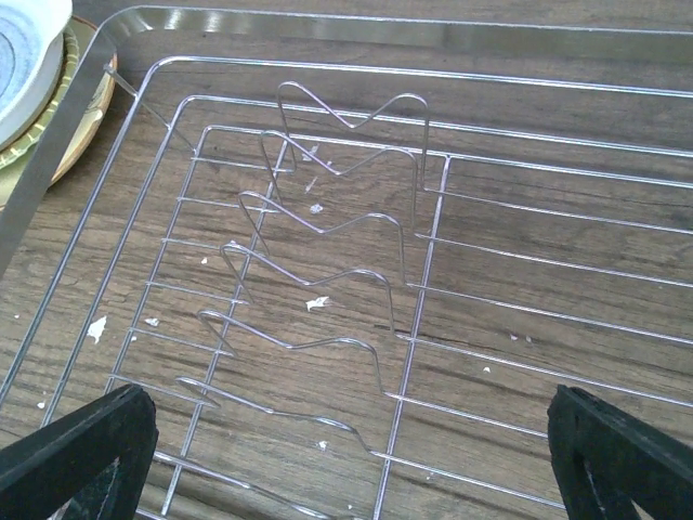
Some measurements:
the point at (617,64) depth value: 29.5 cm
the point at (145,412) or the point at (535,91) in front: the point at (145,412)
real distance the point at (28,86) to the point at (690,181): 44.4 cm
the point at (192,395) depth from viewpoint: 26.6 cm
